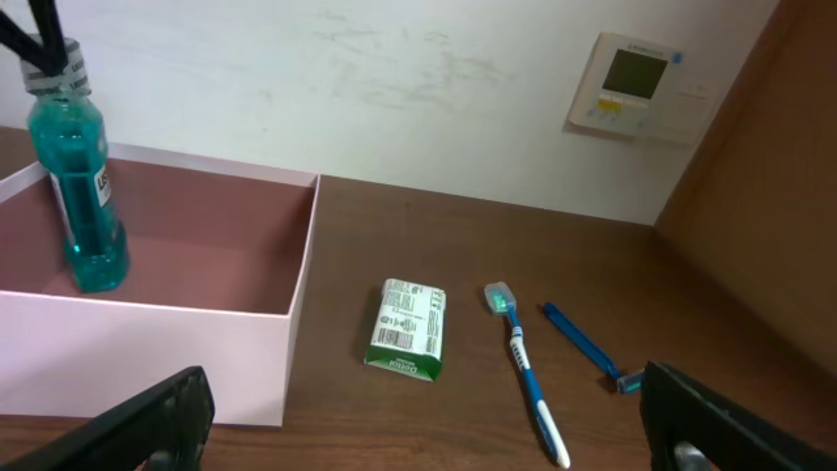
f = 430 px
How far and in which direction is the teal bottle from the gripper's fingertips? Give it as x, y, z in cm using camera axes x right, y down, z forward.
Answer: (-21.9, -10.8, 16.9)
